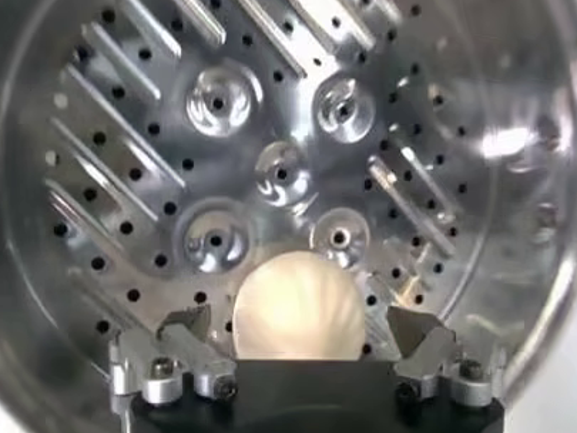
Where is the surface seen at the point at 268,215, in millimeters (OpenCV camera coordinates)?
(-11, -1, 262)

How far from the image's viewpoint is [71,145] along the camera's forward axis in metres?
0.226

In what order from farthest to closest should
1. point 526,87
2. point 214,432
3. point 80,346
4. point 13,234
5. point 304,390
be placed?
point 526,87 > point 80,346 > point 13,234 > point 304,390 > point 214,432

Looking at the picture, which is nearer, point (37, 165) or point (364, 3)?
point (37, 165)

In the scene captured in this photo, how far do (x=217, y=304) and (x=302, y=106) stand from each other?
4.74 inches

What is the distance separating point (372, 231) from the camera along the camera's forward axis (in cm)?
28.4

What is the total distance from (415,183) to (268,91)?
0.108m

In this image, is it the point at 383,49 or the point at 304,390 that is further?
the point at 383,49

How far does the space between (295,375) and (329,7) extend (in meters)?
0.198

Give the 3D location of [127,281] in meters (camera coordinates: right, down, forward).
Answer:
(-0.085, 0.034, 0.244)

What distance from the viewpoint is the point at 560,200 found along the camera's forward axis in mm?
252

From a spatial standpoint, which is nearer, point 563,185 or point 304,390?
point 304,390

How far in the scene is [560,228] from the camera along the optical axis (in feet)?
0.820

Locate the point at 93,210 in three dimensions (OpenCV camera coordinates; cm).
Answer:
(-9.9, -0.3, 23.3)

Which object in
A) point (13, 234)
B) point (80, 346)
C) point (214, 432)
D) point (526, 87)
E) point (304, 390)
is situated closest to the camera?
point (214, 432)

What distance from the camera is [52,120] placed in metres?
0.221

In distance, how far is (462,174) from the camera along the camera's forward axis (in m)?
0.299

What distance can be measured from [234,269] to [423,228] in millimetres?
122

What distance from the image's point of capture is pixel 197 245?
0.830ft

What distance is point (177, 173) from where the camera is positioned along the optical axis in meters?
0.245

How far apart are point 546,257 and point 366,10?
0.169 meters

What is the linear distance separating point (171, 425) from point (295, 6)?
0.703 ft

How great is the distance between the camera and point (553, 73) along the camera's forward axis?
0.243 meters
